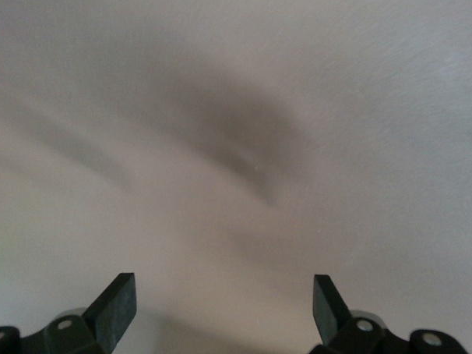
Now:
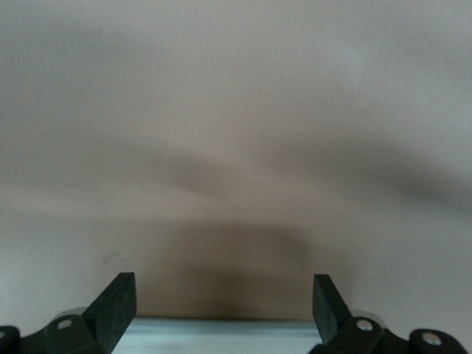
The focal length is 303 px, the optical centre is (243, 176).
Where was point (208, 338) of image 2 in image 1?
out of view
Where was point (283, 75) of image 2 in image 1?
[396, 292]
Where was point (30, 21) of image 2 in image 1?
[145, 193]
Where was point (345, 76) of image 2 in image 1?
[460, 309]
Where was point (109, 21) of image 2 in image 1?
[230, 213]
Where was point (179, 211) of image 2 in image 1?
[244, 342]
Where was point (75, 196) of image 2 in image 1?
[150, 310]
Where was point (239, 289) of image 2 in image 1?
out of view
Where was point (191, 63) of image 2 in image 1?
[304, 262]
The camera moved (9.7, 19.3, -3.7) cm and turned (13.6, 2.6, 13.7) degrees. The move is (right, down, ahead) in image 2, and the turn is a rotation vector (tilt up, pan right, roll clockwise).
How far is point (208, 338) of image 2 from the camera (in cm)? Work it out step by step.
In image 1: out of view, so can't triangulate
Depth: about 32.3 cm
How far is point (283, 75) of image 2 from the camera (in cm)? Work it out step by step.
In image 1: (396, 292)
Lens distortion: small
Corrected for the turn = (396, 292) rotated by (-13.6, -2.6, -13.7) degrees = (429, 335)
Shift in y = 335 - 75 = 260 px
Pixels from centre = 335 - 176 = 159 px
Depth = (focal length * move down - pixels from centre * move ahead) / shift = (303 * 19.3 - 159 * (-3.7)) / 260 = (5847.9 - (-588.3)) / 260 = 6436.2 / 260 = 24.8 cm
